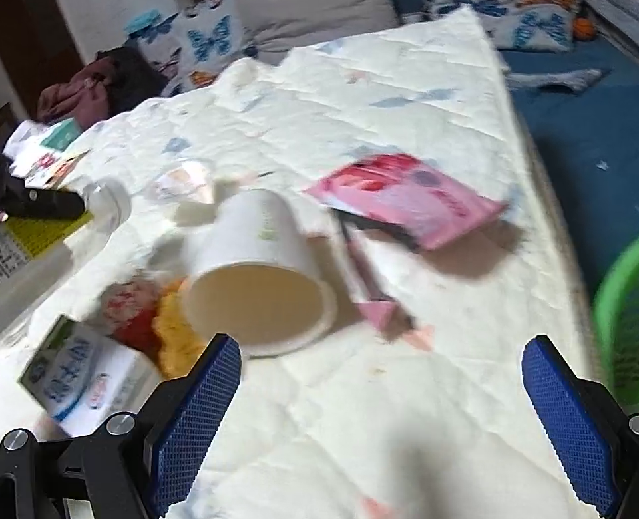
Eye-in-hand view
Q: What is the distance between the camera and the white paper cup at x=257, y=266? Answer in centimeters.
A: I'd say 19.1 cm.
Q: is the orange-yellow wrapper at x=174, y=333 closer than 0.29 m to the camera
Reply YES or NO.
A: YES
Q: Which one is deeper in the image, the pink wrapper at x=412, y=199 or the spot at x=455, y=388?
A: I'd go with the pink wrapper at x=412, y=199.
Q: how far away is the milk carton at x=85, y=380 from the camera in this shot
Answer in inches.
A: I'd estimate 7.9 in.
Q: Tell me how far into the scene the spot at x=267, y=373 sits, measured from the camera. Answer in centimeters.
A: About 22.0 cm.
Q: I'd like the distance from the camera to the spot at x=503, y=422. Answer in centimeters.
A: The spot at x=503, y=422 sits about 16.0 cm away.
